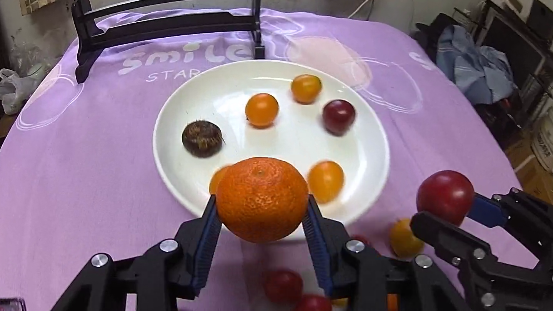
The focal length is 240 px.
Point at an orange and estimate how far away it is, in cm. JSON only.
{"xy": [261, 198], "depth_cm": 9.7}
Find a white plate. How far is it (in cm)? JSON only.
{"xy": [216, 95], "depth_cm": 30.5}
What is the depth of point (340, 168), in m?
0.213
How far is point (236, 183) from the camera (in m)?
0.102
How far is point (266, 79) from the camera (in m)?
0.329
